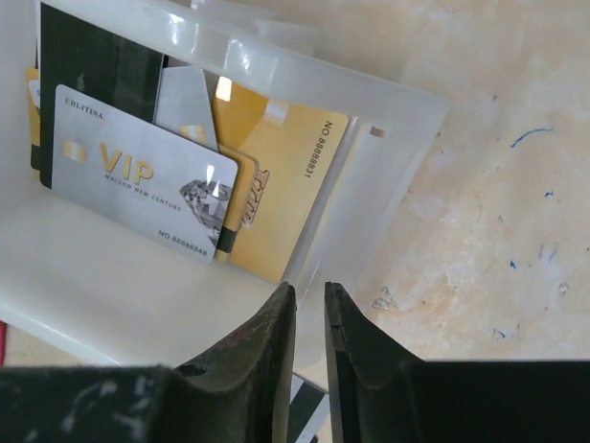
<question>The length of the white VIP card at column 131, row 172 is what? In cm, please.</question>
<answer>9.0 cm</answer>
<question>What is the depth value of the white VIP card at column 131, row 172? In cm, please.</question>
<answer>19.3 cm</answer>
